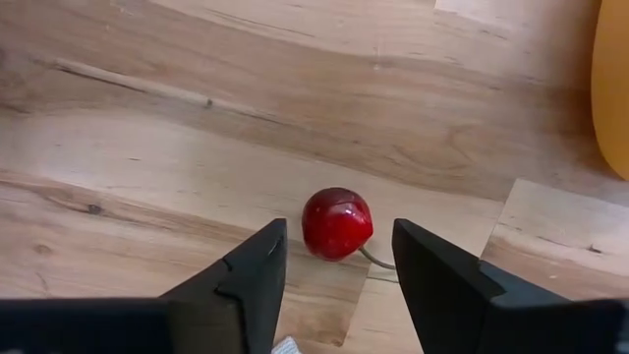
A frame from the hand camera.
Question: Point (301, 326) and point (316, 147): which of them is farther from the lens?
A. point (301, 326)
B. point (316, 147)
Answer: A

Question: does point (517, 221) exceed 20cm in distance from the camera
A. No
B. Yes
Answer: A

Question: More than 5cm between the camera and point (159, 162)?
A. Yes
B. No
Answer: A

Question: Estimate how far from the lens point (453, 83) is.
A. 10.5cm
B. 5.3cm
Answer: A

Question: What's the z-distance of point (250, 71) from the camera?
A. 21.0cm
B. 10.6cm
Answer: B

Question: Tell me the distance between point (517, 221) and point (316, 147).
A. 2.4cm
B. 1.3cm
C. 4.4cm
D. 8.0cm
Answer: D

